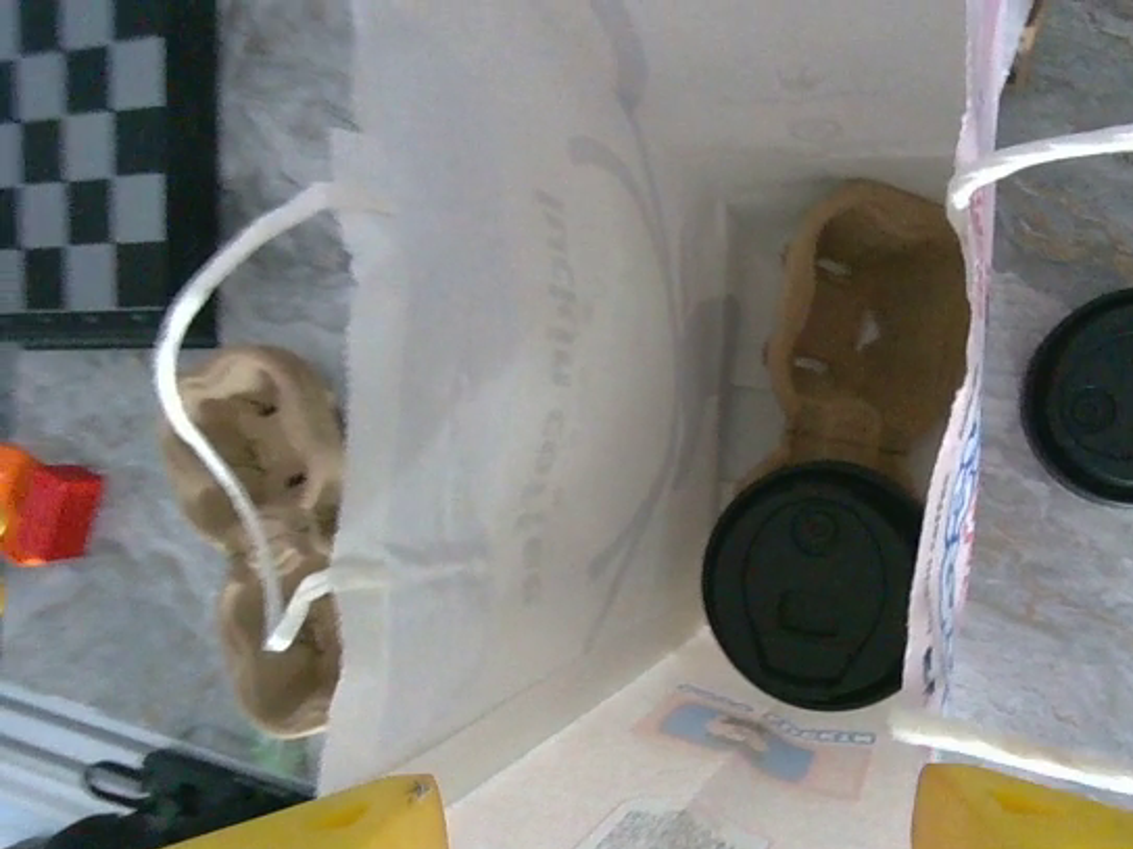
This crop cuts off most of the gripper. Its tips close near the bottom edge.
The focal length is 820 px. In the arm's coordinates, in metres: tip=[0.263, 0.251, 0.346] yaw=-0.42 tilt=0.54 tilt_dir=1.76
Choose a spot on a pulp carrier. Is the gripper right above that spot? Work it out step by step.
Pulp carrier: pixel (873, 313)
Going straight down, the gripper lands at: (857, 607)
Error right in the picture ≈ -0.005 m
Error up in the picture ≈ 0.124 m
Picture right, in the arm's axes = (cos(yaw), sin(yaw)) = (cos(-0.42), sin(-0.42)) = (0.913, -0.408)
Picture up, in the arm's axes = (-sin(yaw), cos(yaw)) = (0.408, 0.913)
Move = error right * picture right + error up * picture up = -0.005 * (0.913, -0.408) + 0.124 * (0.408, 0.913) = (0.046, 0.115) m
Goal = tip + move = (0.263, 0.251) + (0.046, 0.115) = (0.309, 0.366) m
Length of the move = sqrt(0.046^2 + 0.115^2) = 0.124 m
Lined up (within 0.02 m)? 0.124 >= 0.02, so no
